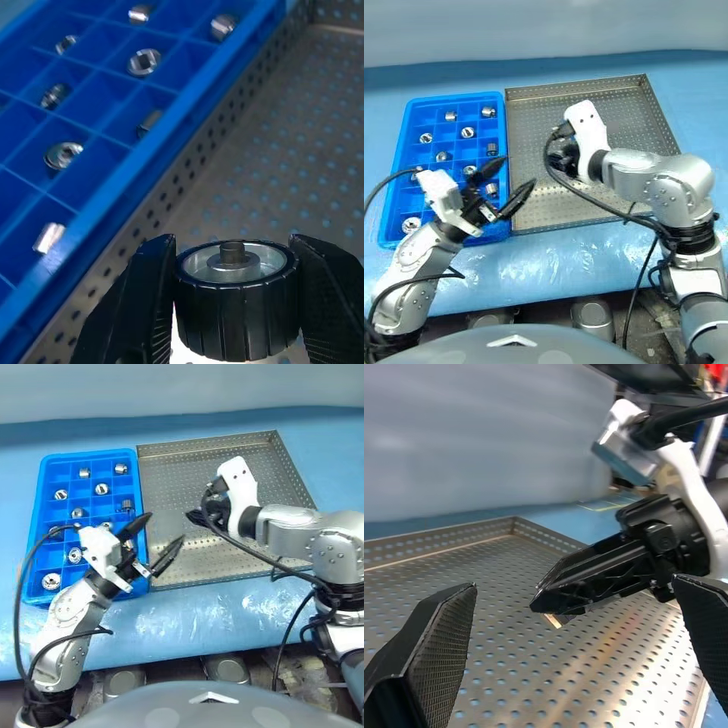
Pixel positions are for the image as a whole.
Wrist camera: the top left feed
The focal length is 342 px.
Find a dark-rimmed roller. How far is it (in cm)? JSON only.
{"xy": [234, 297], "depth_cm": 7.6}
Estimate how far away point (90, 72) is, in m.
0.330
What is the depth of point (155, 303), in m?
0.066
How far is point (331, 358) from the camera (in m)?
0.069
